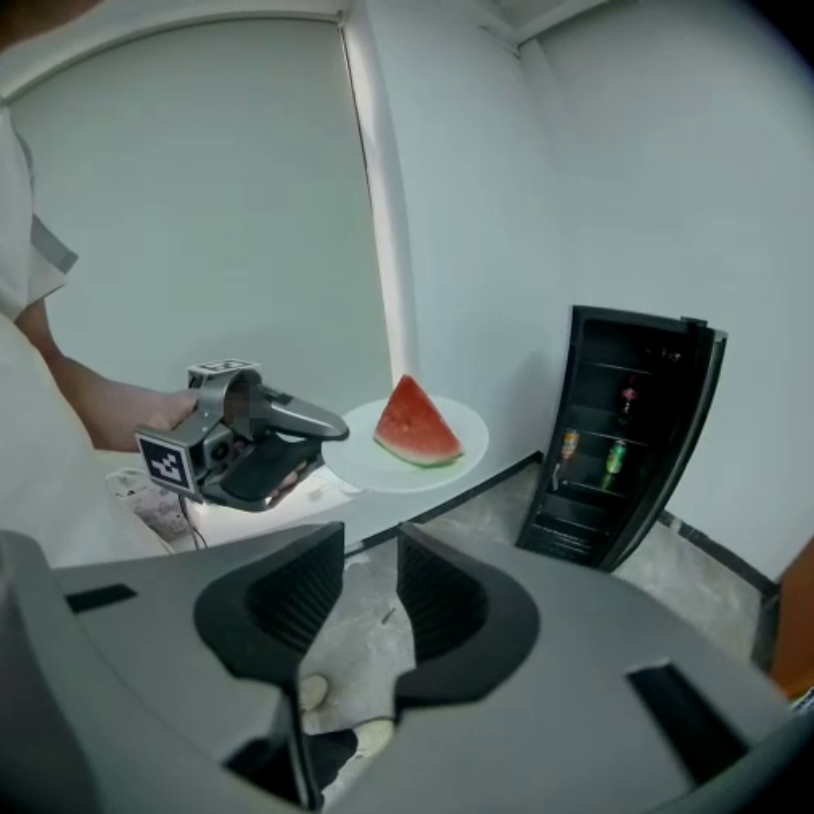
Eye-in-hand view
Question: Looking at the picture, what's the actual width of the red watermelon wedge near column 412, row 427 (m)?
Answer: about 0.063 meters

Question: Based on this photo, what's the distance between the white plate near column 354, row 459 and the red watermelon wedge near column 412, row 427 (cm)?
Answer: about 5.6 centimeters

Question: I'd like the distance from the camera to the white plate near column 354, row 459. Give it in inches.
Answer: about 7.9 inches

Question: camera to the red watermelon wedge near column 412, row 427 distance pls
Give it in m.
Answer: about 0.188 meters

